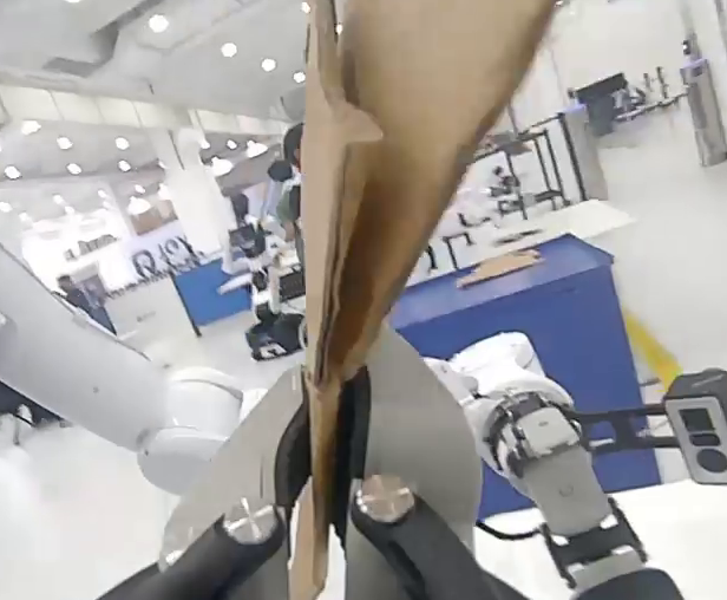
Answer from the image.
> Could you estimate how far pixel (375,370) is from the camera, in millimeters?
~108 millimeters.
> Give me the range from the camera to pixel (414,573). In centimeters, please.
~7.5 centimeters.
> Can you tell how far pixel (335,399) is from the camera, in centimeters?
~10.3 centimeters.
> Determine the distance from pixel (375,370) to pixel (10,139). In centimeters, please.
~636.8 centimeters.
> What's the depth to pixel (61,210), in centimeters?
~561.4 centimeters.
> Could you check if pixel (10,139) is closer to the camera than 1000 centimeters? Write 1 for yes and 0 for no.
1
